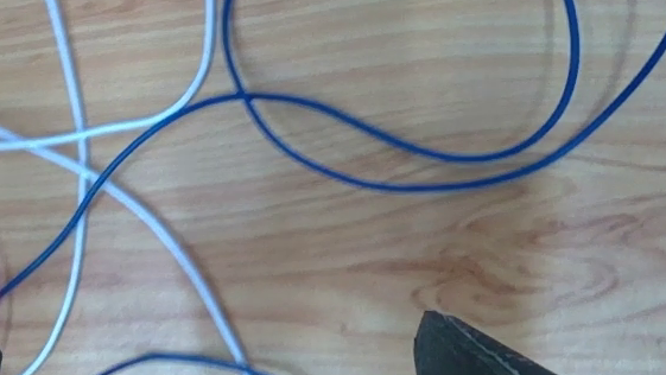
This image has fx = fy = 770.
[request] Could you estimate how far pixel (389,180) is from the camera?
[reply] It's 19.6 centimeters away.
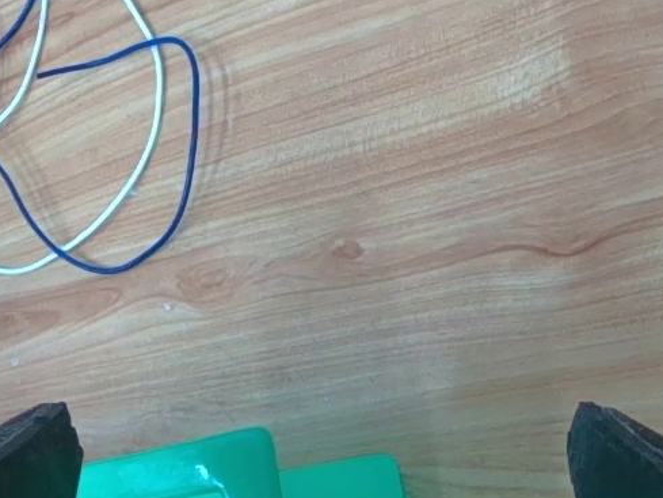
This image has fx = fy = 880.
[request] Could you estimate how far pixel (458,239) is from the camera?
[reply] It's 22.7 centimeters away.
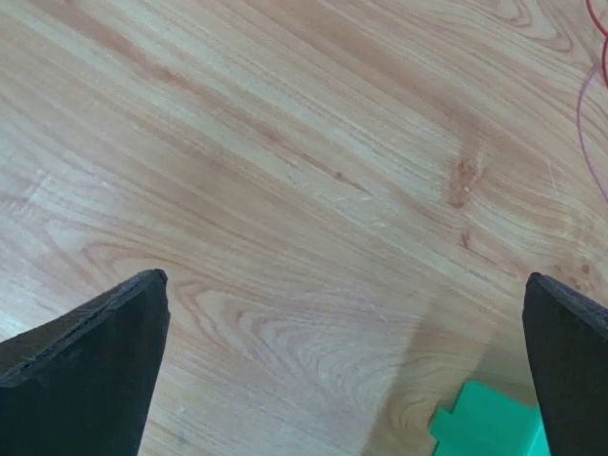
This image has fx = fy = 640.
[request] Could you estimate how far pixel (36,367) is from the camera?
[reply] It's 9.1 centimeters away.
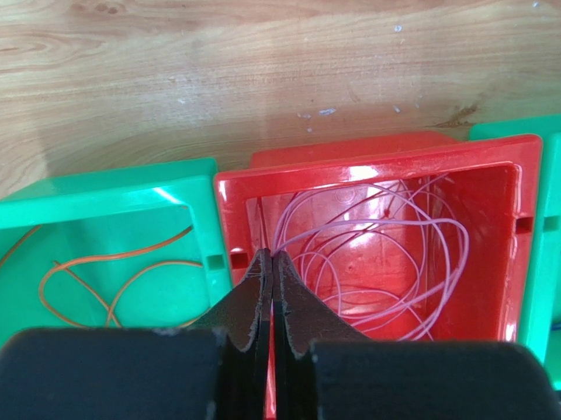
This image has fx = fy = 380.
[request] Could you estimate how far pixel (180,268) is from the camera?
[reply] It's 23.8 centimeters away.
